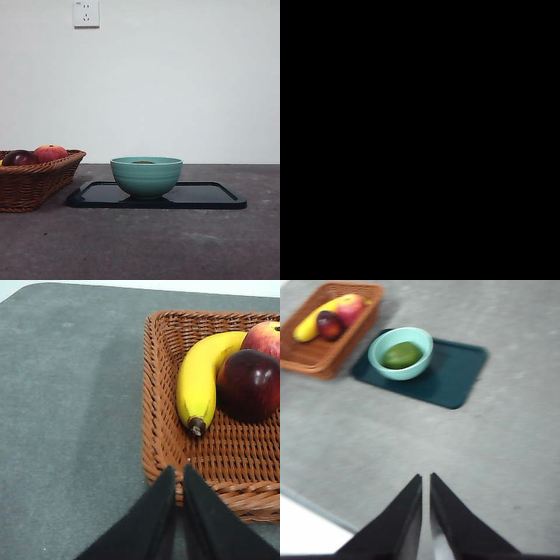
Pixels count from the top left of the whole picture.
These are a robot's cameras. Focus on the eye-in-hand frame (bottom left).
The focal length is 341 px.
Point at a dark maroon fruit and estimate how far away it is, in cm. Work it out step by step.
Position in the image: (250, 384)
Endpoints: (232, 417), (268, 355)
Apparent size = sqrt((268 - 232)^2 + (417 - 355)^2) = 72 px
True size: about 6.6 cm
Distance = focal length * true size / apparent size = 341 * 6.6 / 72 = 31.3 cm
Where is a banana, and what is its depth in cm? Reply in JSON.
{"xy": [199, 379], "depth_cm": 31.1}
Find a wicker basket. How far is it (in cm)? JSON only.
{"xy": [263, 499], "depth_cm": 18.9}
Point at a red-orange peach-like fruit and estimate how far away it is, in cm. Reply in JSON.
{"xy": [278, 345], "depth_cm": 33.6}
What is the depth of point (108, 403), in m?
0.355
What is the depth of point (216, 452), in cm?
28.8
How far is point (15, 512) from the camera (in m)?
0.239
